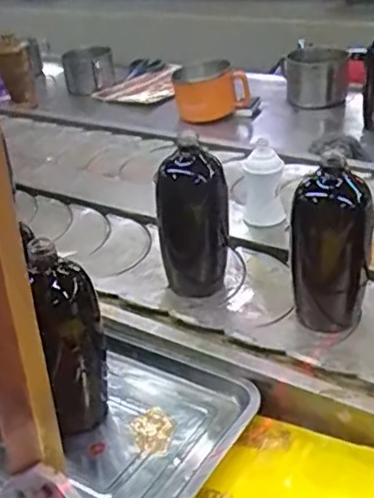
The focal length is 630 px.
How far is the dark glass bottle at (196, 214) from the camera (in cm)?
76.9
